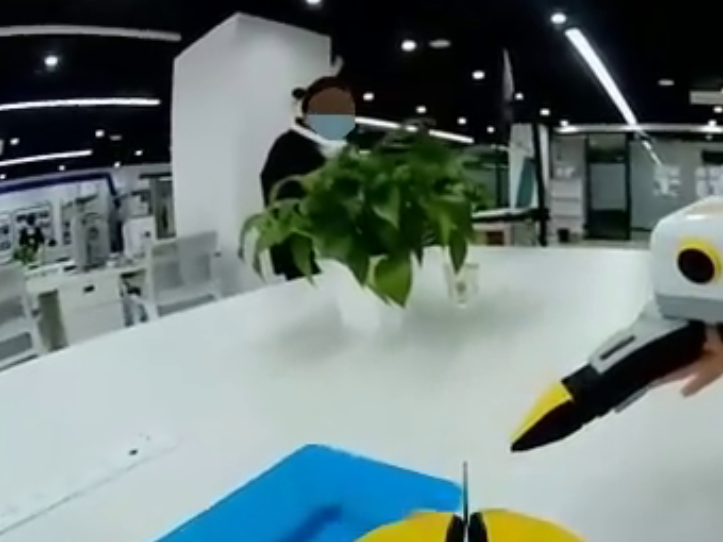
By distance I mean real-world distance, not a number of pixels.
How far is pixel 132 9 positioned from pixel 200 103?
3.623 ft

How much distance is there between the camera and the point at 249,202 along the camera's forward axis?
3217mm

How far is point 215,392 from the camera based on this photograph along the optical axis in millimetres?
542

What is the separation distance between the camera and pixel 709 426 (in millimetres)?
301

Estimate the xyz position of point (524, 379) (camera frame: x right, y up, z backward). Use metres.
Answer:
(0.186, -0.125, -0.483)

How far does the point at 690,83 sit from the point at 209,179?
5387 mm

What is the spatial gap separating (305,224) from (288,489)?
46.2 cm

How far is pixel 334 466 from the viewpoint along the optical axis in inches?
11.10

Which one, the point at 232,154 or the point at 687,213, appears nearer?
the point at 687,213

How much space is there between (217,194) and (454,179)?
289.9 cm

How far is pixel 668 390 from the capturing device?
387 millimetres

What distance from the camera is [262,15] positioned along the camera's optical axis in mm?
3293

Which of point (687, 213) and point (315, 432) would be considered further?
point (315, 432)

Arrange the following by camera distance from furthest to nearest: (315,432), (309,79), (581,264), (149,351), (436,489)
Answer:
(309,79)
(581,264)
(149,351)
(315,432)
(436,489)

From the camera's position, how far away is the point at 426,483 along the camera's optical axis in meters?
0.237

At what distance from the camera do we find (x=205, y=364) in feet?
2.146

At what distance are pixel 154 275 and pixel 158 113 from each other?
356.4 centimetres

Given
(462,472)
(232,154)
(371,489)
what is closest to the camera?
(371,489)

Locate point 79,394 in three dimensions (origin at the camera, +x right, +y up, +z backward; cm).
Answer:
(-43.4, -16.5, -55.9)

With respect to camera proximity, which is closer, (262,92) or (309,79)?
(262,92)

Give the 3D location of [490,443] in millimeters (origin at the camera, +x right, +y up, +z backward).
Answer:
(108, -150, -359)

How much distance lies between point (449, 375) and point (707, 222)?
38.6 cm

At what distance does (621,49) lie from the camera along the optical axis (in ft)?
12.544
